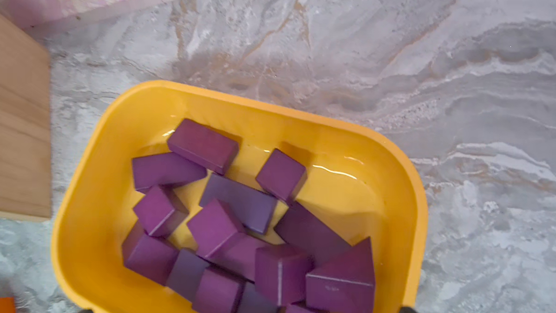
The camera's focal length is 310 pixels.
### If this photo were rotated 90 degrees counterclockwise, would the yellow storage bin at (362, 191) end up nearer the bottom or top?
Top.

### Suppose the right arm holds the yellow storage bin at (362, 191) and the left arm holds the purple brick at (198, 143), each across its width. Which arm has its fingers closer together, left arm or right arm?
Left arm.

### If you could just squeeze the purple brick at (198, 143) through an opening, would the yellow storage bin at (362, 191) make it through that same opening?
No.

